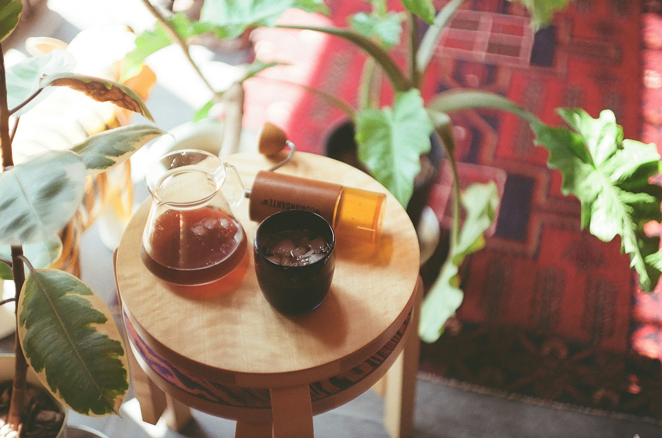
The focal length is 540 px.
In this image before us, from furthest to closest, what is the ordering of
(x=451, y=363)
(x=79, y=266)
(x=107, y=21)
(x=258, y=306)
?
(x=107, y=21), (x=451, y=363), (x=79, y=266), (x=258, y=306)

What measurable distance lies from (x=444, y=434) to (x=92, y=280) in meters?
1.00

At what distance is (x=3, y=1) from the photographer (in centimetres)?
62

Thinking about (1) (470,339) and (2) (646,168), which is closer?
(2) (646,168)

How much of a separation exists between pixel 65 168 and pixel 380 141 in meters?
0.57

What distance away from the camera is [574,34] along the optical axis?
215 centimetres

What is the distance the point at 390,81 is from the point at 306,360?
1.16 m

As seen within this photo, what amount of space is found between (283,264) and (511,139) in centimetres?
139

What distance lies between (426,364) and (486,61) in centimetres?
126

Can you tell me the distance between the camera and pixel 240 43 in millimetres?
2137

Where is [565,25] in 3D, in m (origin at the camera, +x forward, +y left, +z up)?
(2.19, -0.95, 0.79)

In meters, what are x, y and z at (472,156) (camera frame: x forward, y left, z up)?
(1.79, -0.47, 0.21)

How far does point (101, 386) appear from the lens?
23.7 inches

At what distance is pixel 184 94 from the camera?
1991mm

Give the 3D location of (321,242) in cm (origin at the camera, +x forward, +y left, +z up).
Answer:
(72, 1, -3)

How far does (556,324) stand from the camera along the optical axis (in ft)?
4.64

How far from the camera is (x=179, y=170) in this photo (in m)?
0.83

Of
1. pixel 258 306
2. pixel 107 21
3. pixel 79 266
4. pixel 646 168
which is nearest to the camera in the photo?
pixel 258 306

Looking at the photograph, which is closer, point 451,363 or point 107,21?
point 451,363

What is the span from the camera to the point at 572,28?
2.17m

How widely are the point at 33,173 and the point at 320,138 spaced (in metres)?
1.33

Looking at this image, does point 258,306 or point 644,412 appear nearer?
point 258,306

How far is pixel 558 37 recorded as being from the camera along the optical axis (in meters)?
2.14
